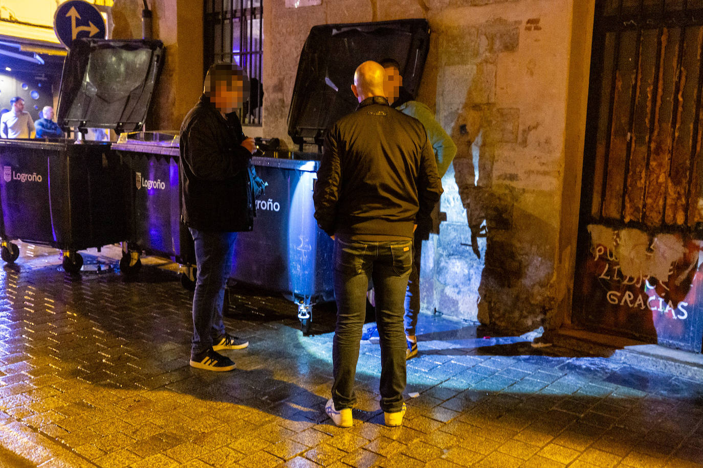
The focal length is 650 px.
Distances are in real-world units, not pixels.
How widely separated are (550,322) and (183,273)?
3.83 metres

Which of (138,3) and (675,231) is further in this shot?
(138,3)

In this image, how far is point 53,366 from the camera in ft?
15.2

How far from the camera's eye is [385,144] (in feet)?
11.6

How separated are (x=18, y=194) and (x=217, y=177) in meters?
4.52

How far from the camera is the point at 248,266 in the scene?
6168mm

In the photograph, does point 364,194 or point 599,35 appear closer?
point 364,194

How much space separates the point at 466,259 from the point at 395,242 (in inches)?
99.3

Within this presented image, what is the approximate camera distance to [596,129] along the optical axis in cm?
545

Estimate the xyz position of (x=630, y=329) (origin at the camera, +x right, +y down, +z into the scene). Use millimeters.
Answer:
(2332, 803, 5410)

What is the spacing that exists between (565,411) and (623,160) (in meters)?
2.32

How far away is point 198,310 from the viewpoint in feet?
15.1

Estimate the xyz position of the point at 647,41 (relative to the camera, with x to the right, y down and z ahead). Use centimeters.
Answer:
(236, -153, 514)

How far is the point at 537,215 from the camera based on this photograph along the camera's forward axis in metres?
5.50

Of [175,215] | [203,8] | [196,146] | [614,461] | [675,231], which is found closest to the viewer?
[614,461]

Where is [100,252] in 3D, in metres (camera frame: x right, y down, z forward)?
(-3.41, 0.25, 8.77)

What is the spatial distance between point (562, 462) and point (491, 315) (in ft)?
8.26

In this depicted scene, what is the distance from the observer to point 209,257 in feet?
14.8

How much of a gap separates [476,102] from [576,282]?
5.99ft

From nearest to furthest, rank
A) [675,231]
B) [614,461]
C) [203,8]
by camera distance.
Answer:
[614,461]
[675,231]
[203,8]

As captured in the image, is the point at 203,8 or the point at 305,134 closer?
the point at 305,134

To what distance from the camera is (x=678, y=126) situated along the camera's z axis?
5.05m

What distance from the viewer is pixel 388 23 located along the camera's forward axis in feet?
20.7
